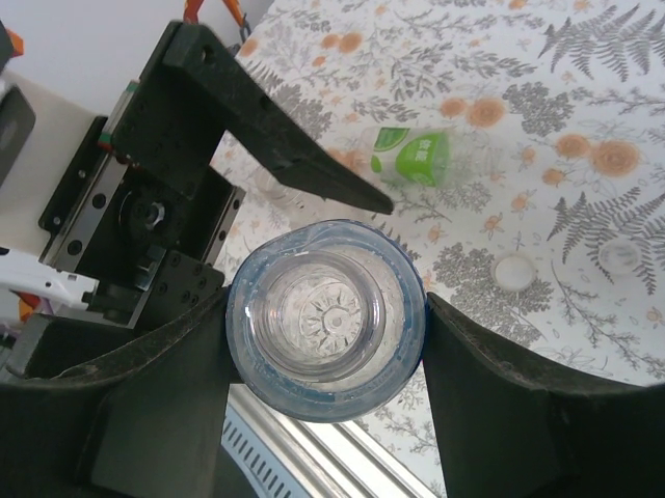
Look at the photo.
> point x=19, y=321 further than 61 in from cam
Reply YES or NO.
NO
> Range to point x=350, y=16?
Around 25.6 in
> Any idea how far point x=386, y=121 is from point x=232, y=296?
Around 18.5 in
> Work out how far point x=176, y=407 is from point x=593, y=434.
Around 3.0 in
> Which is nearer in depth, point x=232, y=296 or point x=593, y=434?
Point x=593, y=434
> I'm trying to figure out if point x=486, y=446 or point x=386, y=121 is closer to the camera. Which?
Point x=486, y=446
